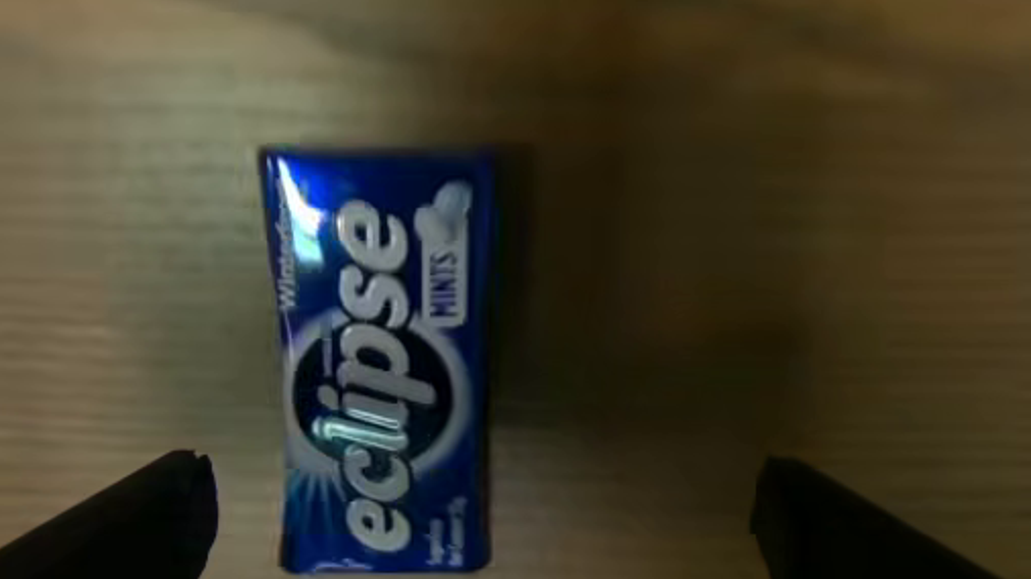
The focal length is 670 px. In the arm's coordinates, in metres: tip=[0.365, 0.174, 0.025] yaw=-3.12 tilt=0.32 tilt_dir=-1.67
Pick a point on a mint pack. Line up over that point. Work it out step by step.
Mint pack: at (386, 390)
Going straight down, the gripper lands at: (490, 410)
Error right in the image ≈ -0.018 m
Error up in the image ≈ 0.004 m
Image right, in the arm's axes = (cos(yaw), sin(yaw)) = (cos(-3.12), sin(-3.12)) = (-1.000, -0.022)
Image up, in the arm's axes = (-sin(yaw), cos(yaw)) = (0.022, -1.000)
Move = error right × image right + error up × image up = -0.018 × (-1.000, -0.022) + 0.004 × (0.022, -1.000) = (0.018, -0.004) m
New position = tip + move = (0.365, 0.174) + (0.018, -0.004) = (0.383, 0.170) m
Distance to move = √(0.018² + (-0.004)²) = 0.018 m
Already lined up (within 0.02 m)? 0.018 < 0.02, so yes
